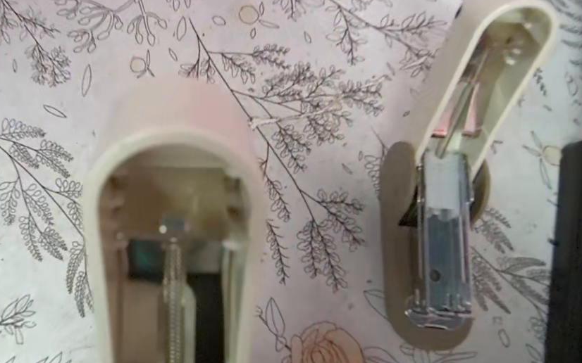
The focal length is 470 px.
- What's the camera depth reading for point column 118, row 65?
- ~19.1cm
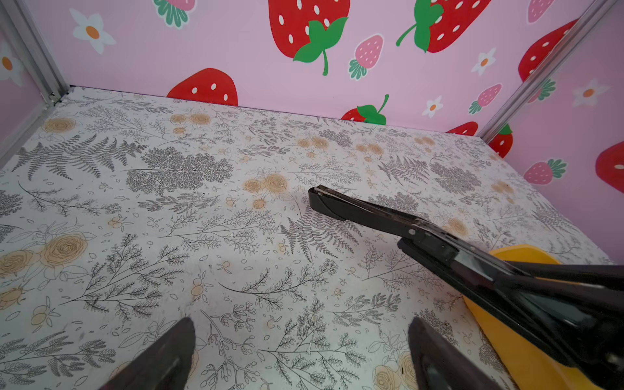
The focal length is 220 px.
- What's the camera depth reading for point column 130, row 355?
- ~21.0cm
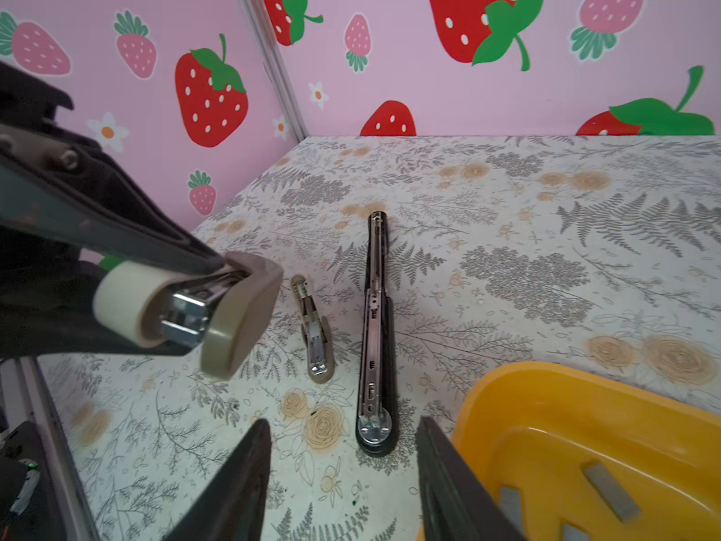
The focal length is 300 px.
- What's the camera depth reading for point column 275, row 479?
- ~26.1cm
